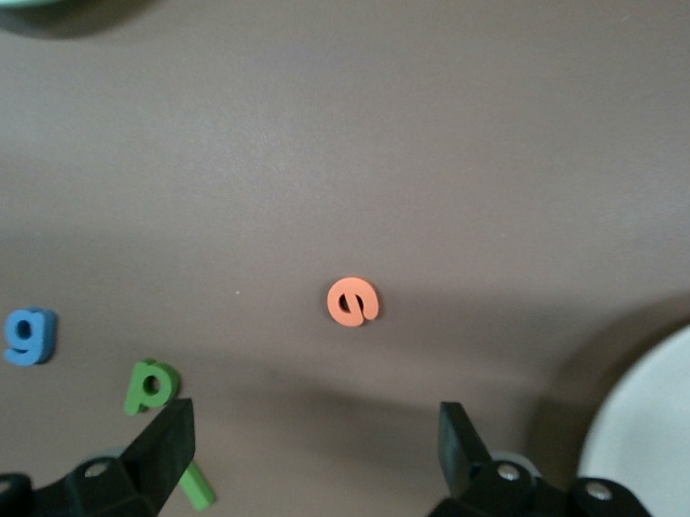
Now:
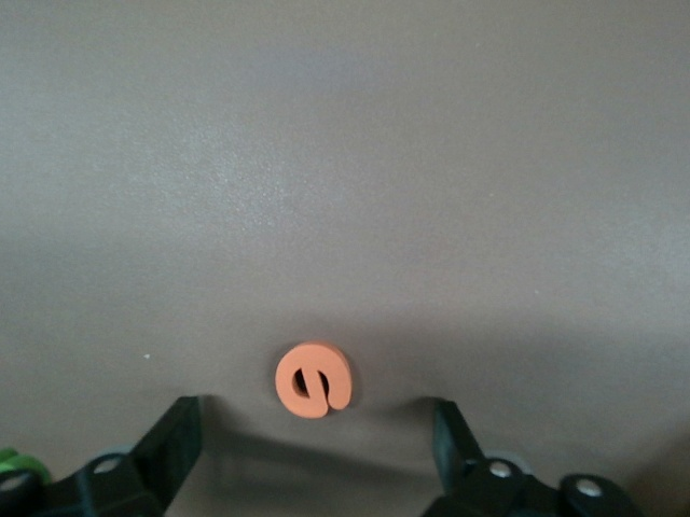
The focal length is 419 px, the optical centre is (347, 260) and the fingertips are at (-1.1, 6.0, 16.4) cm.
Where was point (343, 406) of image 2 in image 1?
[373, 318]
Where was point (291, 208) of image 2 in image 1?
[331, 185]
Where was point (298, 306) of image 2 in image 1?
[339, 252]
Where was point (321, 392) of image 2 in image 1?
[358, 309]
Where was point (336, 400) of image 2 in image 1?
[369, 313]
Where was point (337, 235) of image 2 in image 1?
[364, 202]
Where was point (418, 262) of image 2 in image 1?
[423, 219]
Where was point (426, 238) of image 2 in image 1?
[426, 202]
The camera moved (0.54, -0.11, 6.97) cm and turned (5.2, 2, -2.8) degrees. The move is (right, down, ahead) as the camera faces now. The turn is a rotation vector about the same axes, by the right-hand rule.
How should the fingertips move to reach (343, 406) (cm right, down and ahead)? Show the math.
In image 1: (373, 318)
Lens distortion: small
Corrected for the turn = (373, 318) rotated by (-5.2, -2, 2.8) degrees = (355, 358)
Parallax in y = 358 - 406 = -48 px
Pixels from centre = 358 - 260 = 98 px
Depth = (focal length · move down - pixels from centre · move ahead) / parallax = (419 · (-0.11) - 98 · 6.97) / (-48) = (-46.09 - 683.06) / (-48) = -729.15 / (-48) = 15.2 cm
Right of the camera = (x - centre x) · depth / focal length = (343 - 347) · 15.2 / 419 = -0.1 cm
Down from the camera = (y - centre y) · depth / focal length = (406 - 260) · 15.2 / 419 = 5.3 cm
Offset = (right, down, depth) - fingertips = (-0.1, 5.3, 15.2) - (-1.1, 6.0, 16.4) = (1.0, -0.7, -1.2) cm
If I closed now, would that point be between the fingertips? yes
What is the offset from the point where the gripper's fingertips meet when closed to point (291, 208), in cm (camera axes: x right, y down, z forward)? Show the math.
In image 1: (331, 185)
Lens distortion: small
Corrected for the turn = (331, 185) rotated by (-5.2, -2, 2.8) degrees = (319, 223)
Parallax in x = 319 - 291 = 28 px
Pixels from centre = 319 - 347 = -28 px
Depth = (focal length · move right - pixels from centre · move ahead) / parallax = (419 · 0.54 - (-28) · 6.97) / 28 = (226.26 - (-195.16)) / 28 = 421.42 / 28 = 15.1 cm
Right of the camera = (x - centre x) · depth / focal length = (291 - 347) · 15.1 / 419 = -2.0 cm
Down from the camera = (y - centre y) · depth / focal length = (208 - 260) · 15.1 / 419 = -1.9 cm
Offset = (right, down, depth) - fingertips = (-2.0, -1.9, 15.1) - (-1.1, 6.0, 16.4) = (-0.9, -7.9, -1.3) cm
If I closed now, would that point be between the fingertips? no
